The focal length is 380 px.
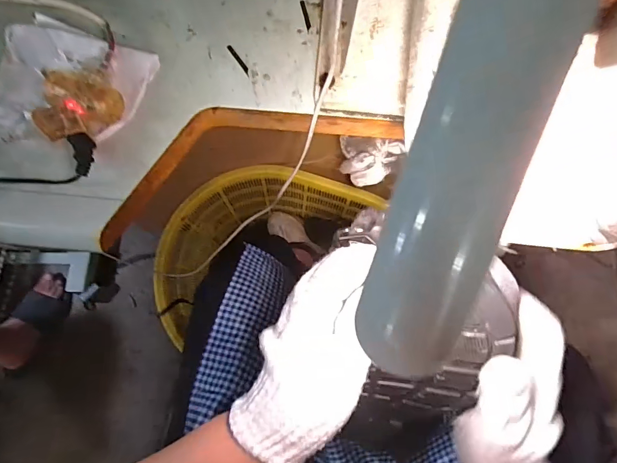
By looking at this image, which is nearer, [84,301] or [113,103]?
[113,103]

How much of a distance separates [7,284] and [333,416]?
1368 mm

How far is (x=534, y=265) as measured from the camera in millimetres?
1161

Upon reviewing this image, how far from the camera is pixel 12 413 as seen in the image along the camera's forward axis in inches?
44.63

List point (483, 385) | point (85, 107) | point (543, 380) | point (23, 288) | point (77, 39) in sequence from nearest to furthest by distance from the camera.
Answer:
point (483, 385), point (543, 380), point (85, 107), point (77, 39), point (23, 288)

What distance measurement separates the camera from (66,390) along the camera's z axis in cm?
119.1

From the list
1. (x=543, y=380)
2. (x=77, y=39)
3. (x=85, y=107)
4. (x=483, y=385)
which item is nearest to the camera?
(x=483, y=385)

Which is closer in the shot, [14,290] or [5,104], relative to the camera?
[5,104]

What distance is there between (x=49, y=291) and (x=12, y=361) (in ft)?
0.789

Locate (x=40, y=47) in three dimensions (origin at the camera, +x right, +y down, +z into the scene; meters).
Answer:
(-0.292, -0.199, 0.413)

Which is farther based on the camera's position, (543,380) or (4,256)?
(4,256)

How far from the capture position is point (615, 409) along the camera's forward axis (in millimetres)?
1047

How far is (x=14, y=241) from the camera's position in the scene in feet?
1.345

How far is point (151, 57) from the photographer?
424 millimetres

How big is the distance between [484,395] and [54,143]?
440 mm

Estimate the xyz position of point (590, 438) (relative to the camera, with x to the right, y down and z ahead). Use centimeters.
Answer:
(78.7, 58.1, 108.7)

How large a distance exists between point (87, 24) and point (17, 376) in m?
1.148

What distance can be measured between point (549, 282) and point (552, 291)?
0.029 meters

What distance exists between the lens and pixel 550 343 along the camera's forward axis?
26.4 centimetres

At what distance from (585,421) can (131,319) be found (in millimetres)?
1386

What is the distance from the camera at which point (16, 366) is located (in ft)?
3.625

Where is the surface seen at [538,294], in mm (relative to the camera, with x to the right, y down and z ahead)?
(684, 188, 1160)

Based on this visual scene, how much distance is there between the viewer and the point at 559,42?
0.187 ft
